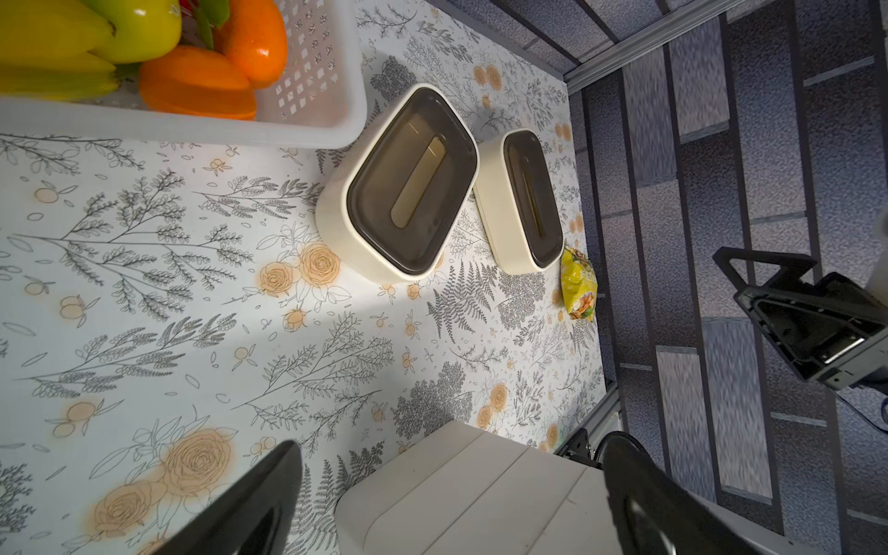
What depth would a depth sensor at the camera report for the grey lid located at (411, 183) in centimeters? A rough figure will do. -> 32
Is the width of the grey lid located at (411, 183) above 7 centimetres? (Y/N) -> Y
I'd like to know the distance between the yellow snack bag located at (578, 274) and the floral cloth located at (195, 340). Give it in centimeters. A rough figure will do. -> 59
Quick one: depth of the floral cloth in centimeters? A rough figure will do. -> 24
